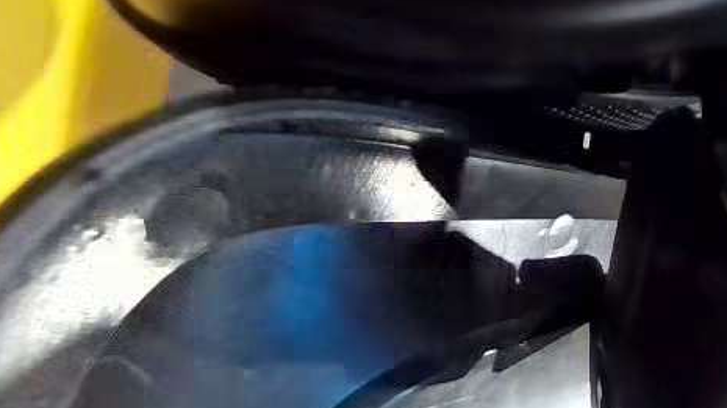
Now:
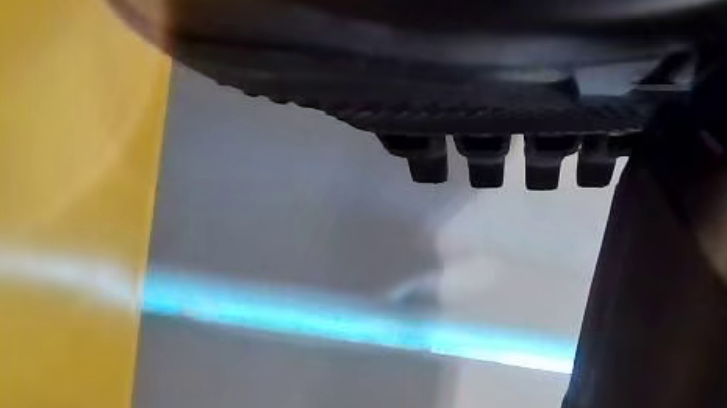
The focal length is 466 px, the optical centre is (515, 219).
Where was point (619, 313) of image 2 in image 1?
on the gripper
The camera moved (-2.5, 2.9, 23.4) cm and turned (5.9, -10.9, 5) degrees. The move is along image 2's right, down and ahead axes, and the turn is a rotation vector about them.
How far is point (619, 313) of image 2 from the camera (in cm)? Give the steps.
Match in image 1: it moves with the camera, so can't triangulate
Estimated depth ≈ 6.5 cm
